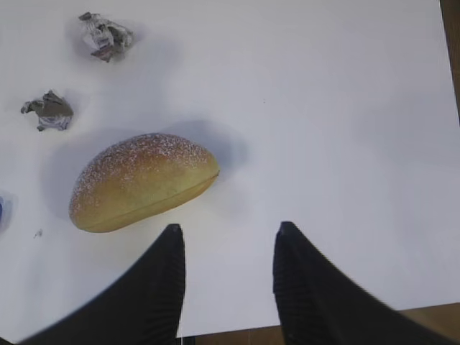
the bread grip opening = 5.9 cm.
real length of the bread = 11.0 cm.
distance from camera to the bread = 25.1 cm.
